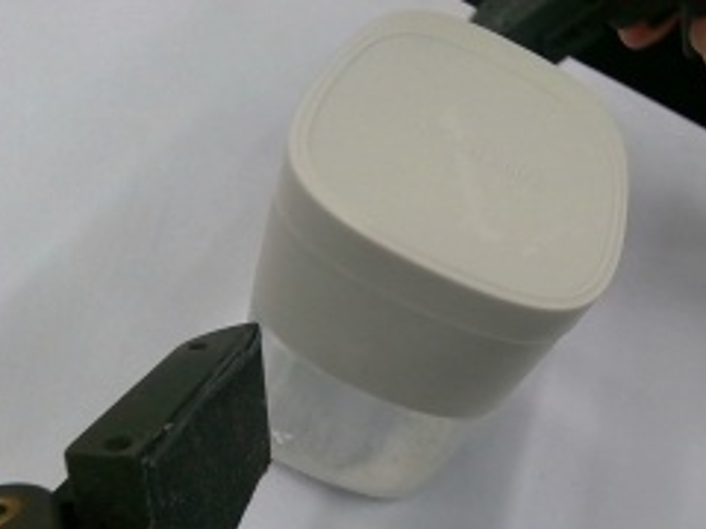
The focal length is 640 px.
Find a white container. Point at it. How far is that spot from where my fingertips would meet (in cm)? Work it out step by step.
Where the fingertips would meet: at (498, 364), depth ≈ 11.2 cm
White container: at (442, 242), depth ≈ 12.6 cm
Ahead = object depth - fingertip depth = 12.6 - 11.2 = 1.4 cm
Right of the fingertips ≈ -1.0 cm
Down from the fingertips ≈ -2.4 cm
Distance = sqrt(ahead^2 + right^2 + down^2) = sqrt(1.4^2 + (-1.0)^2 + (-2.4)^2) = 3.0 cm
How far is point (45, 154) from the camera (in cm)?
23.5
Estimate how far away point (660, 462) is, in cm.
26.0
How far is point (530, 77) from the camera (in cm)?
16.7
